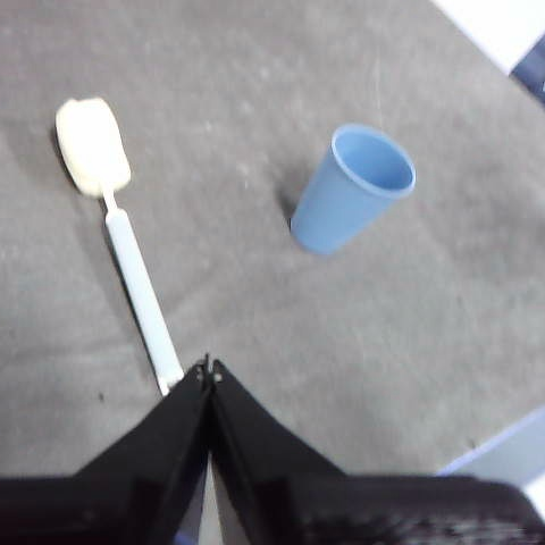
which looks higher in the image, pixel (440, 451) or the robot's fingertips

the robot's fingertips

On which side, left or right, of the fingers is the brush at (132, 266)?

left

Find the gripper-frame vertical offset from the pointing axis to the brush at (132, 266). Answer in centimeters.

down 6.7 cm

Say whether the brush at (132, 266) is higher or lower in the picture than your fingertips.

higher

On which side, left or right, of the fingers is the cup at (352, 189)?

right

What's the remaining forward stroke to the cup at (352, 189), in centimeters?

~31.1 cm

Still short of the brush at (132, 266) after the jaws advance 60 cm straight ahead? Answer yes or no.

no

